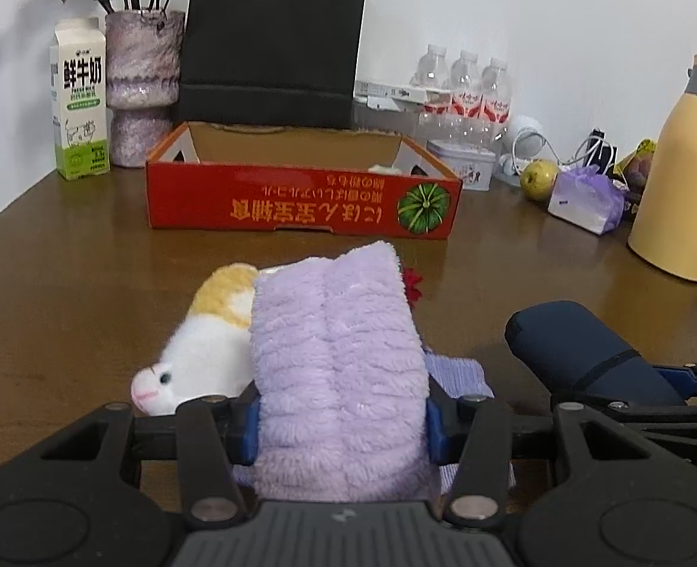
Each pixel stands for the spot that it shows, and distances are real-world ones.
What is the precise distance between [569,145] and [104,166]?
883 mm

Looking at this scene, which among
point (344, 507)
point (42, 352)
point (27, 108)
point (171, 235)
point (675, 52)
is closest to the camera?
point (344, 507)

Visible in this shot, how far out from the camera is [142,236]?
1.349 feet

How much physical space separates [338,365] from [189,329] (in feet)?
0.420

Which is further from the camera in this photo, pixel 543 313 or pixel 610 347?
pixel 543 313

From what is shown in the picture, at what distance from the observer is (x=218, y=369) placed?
19.7cm

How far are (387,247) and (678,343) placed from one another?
383 mm

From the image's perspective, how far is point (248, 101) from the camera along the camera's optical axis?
592mm

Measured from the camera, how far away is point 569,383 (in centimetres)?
21.3

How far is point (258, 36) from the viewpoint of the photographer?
1.807 feet

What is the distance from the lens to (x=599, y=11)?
68.5cm

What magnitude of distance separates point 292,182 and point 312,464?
353 millimetres

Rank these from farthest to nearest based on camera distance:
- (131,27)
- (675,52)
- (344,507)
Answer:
(675,52), (131,27), (344,507)

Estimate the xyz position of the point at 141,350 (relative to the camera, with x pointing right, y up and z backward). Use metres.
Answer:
(-0.136, -0.045, -0.268)

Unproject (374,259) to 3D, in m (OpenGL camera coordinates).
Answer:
(0.008, 0.008, -0.143)

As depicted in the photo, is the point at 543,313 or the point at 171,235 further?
the point at 171,235

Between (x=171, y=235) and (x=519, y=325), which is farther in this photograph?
(x=171, y=235)

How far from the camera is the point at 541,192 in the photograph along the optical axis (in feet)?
2.190

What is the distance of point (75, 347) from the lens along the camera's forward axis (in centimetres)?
25.8

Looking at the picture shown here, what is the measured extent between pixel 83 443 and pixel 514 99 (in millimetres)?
876

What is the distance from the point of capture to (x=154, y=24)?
500 mm

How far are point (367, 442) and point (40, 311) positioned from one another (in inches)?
11.70

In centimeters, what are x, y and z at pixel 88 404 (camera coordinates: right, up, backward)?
(-15.0, -7.1, -21.9)
